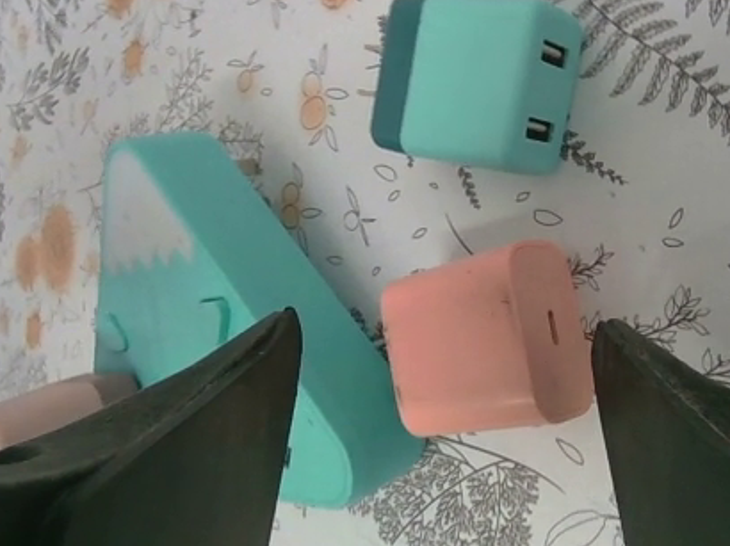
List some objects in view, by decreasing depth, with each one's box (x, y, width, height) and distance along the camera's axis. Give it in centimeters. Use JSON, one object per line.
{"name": "teal plastic box", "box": [94, 133, 330, 374], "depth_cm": 20.5}
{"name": "pink plastic block", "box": [381, 240, 212, 196], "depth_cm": 15.8}

